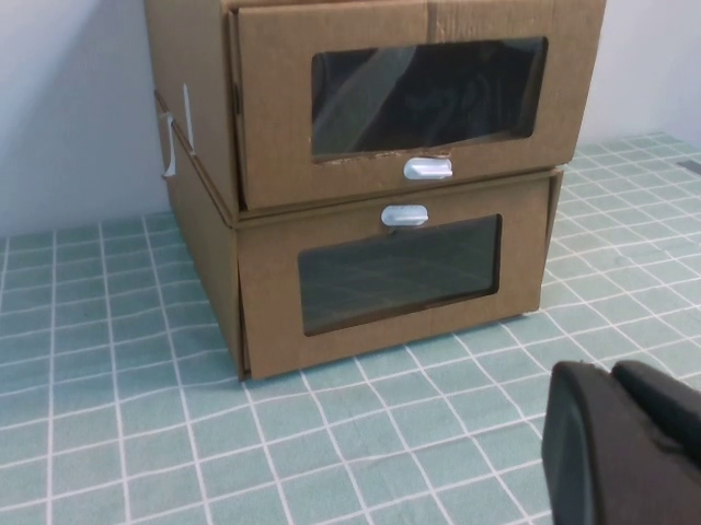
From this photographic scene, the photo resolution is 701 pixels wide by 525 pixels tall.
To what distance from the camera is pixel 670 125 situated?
103.0 cm

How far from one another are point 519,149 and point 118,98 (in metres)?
0.45

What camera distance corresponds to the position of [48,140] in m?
0.72

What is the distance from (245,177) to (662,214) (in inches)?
21.25

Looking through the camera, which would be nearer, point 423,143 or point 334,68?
point 334,68

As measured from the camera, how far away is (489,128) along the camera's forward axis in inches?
19.07

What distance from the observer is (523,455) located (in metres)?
0.46

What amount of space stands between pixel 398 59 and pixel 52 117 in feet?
1.46

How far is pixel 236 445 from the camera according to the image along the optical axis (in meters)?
0.46

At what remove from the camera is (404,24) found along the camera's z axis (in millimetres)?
420

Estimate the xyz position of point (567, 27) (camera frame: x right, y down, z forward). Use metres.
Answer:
(0.149, -0.168, 0.466)

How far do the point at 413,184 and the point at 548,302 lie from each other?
0.684ft

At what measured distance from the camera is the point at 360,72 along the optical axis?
1.400 feet

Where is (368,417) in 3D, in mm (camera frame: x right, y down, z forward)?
(11, 108, 485)

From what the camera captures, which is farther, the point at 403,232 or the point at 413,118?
the point at 403,232

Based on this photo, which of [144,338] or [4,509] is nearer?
[4,509]

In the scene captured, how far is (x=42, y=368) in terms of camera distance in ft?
1.73

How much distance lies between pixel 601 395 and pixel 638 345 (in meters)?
0.50

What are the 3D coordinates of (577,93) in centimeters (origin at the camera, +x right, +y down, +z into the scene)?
(16.6, -13.0, 49.6)

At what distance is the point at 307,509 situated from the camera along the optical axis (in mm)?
417

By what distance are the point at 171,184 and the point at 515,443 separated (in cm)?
44.6

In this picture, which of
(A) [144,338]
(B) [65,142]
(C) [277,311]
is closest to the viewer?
(C) [277,311]

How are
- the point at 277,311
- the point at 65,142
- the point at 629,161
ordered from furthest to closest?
the point at 629,161 > the point at 65,142 > the point at 277,311
